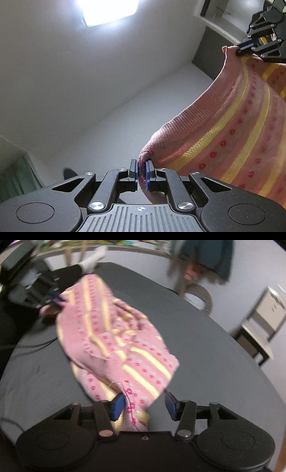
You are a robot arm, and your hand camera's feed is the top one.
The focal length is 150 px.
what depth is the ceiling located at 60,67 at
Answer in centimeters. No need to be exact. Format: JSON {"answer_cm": 98}
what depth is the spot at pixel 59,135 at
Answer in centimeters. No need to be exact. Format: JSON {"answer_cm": 147}
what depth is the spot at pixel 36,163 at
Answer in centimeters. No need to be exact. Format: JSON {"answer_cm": 127}
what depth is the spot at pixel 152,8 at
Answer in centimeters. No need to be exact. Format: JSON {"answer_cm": 117}
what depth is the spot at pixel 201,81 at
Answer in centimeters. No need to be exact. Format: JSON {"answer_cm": 256}
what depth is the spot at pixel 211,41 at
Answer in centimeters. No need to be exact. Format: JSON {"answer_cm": 219}
